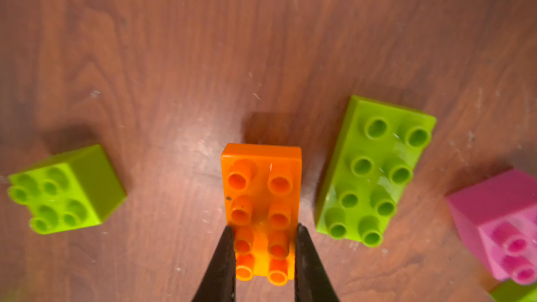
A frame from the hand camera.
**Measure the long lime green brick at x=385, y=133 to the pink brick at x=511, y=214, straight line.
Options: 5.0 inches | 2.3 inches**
2.3 inches

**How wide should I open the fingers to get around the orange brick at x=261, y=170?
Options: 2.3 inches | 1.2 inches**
1.2 inches

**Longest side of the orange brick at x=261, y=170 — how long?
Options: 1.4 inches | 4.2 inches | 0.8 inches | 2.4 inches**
2.4 inches

